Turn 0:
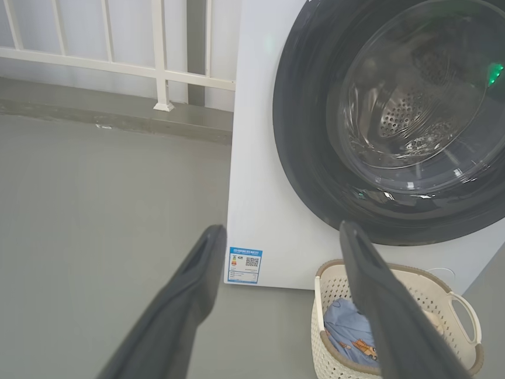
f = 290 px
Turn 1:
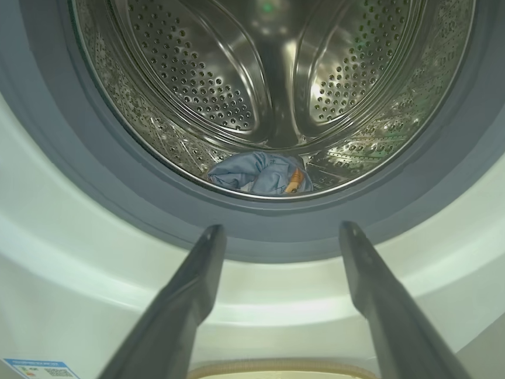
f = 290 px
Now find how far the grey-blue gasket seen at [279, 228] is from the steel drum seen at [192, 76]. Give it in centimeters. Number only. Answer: 30.1
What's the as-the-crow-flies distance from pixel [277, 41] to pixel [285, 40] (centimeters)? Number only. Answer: 1.3
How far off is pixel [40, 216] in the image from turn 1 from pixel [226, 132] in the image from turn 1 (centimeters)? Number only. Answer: 33.1
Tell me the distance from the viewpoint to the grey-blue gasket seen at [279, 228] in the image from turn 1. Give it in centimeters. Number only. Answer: 25.7
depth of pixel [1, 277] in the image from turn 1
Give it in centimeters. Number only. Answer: 23.7
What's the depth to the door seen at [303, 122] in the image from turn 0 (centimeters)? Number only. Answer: 40.3
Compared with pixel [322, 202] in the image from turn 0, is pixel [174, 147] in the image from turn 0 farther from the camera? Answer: Yep
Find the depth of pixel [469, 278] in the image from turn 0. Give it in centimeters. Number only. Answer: 60.8
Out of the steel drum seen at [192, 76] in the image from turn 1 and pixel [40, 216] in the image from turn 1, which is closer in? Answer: pixel [40, 216] in the image from turn 1
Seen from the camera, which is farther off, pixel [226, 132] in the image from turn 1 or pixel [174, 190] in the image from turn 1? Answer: pixel [226, 132] in the image from turn 1
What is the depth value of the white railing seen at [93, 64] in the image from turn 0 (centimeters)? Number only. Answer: 120.8
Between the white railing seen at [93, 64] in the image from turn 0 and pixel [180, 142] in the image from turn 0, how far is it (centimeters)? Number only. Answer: 47.0
